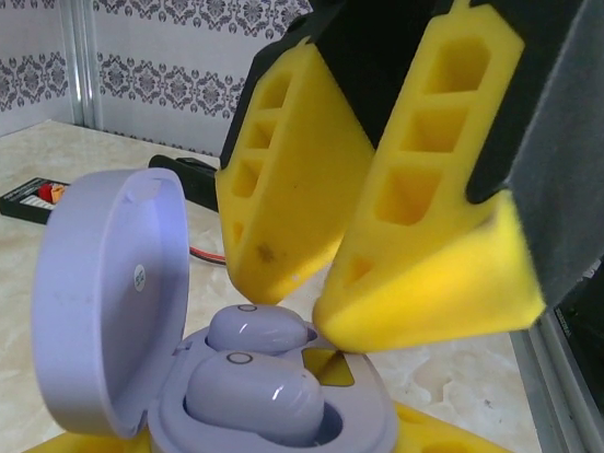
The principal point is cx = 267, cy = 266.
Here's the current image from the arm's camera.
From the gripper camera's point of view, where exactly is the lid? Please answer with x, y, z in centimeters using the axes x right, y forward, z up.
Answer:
(-2.0, 4.9, 0.0)
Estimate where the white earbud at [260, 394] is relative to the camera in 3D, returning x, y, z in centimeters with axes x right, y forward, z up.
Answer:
(-0.1, 6.1, -1.8)
